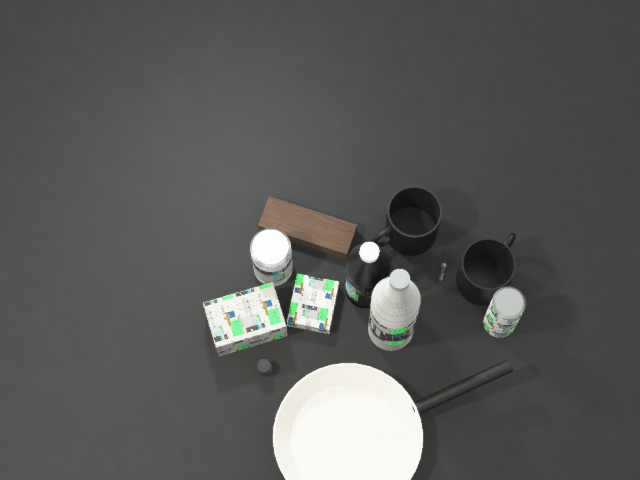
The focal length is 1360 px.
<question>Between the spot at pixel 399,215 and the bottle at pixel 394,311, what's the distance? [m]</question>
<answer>0.3</answer>
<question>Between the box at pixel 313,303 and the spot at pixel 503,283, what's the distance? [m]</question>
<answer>0.3</answer>
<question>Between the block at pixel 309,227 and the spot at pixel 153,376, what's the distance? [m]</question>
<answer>0.4</answer>
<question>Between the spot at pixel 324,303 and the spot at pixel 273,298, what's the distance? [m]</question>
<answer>0.1</answer>
